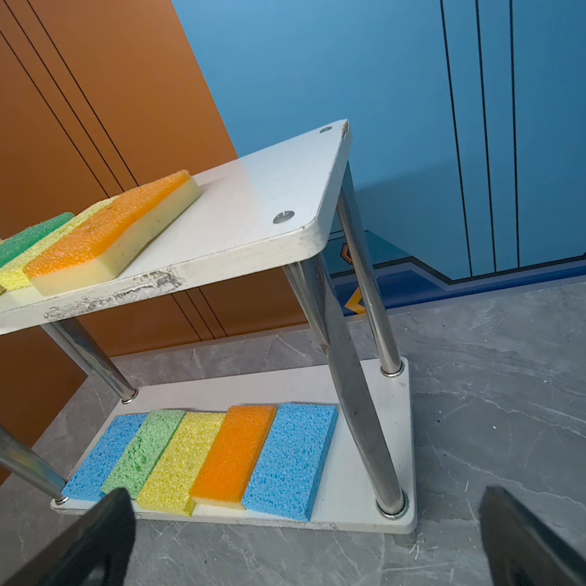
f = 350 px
**Question:** the depth at the blue sponge near (284,482)? (in cm)
**Answer:** 37.0 cm

**Question:** the depth at the pale yellow sponge near (12,279)? (in cm)
**Answer:** 26.8 cm

**Question:** Which way is the blue sponge near (284,482) from the gripper, left or right?
**Answer:** Left

**Question:** Which side of the fingers is the pale yellow sponge near (12,279) on, and how far over? (in cm)
**Answer:** Left 21.9 cm

